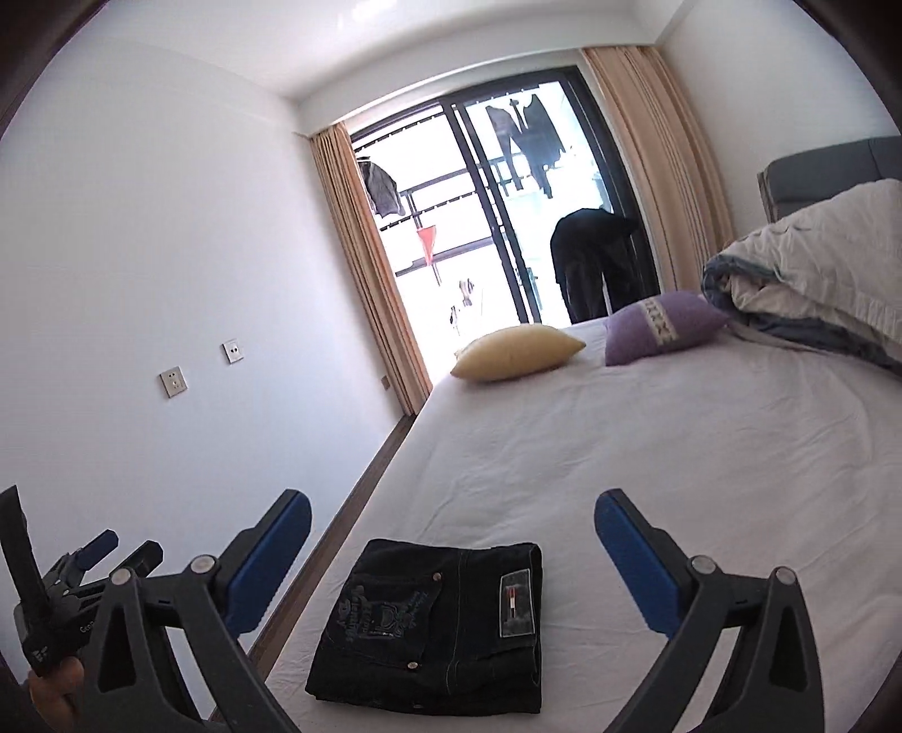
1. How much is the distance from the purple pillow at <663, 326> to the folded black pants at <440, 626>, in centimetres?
~93.2 centimetres
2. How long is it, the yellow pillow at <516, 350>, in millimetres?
~395 millimetres
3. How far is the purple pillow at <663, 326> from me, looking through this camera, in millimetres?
~845 millimetres
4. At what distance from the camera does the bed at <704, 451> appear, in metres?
~0.437 metres
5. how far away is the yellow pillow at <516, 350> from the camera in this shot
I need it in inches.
~40.3 inches
